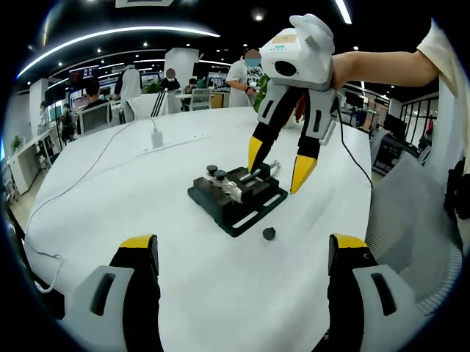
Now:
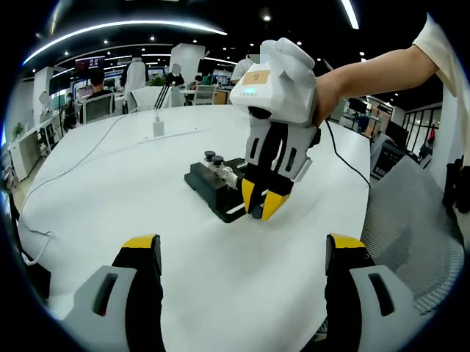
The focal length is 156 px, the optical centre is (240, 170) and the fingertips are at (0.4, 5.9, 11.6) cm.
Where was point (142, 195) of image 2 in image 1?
[146, 212]
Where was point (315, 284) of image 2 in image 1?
[318, 286]
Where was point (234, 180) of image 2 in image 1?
[238, 194]
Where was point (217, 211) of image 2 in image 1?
[223, 226]
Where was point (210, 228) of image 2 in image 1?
[216, 243]
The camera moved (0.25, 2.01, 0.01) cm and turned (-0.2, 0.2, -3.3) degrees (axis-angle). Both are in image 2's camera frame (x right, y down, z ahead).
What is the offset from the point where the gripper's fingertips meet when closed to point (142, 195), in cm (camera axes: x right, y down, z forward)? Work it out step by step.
Same point in image 1: (146, 212)
Lens distortion: too large to triangulate
Depth by eye ≈ 22.7 cm
Right of the camera ≈ -16.9 cm
Down from the camera ≈ 4.3 cm
Offset = (right, down, depth) - fingertips = (-16.9, 4.3, 22.7) - (0.4, 5.9, 11.6) = (-17.3, -1.6, 11.1) cm
Between the fingers? no
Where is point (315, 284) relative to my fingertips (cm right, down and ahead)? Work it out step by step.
Same point in image 1: (318, 286)
Lens distortion: too large to triangulate
Depth by eye ≈ 13.3 cm
Right of the camera ≈ 9.0 cm
Down from the camera ≈ 13.7 cm
Offset = (right, down, depth) - fingertips = (9.0, 13.7, 13.3) - (0.4, 5.9, 11.6) = (8.6, 7.8, 1.7) cm
Between the fingers? no
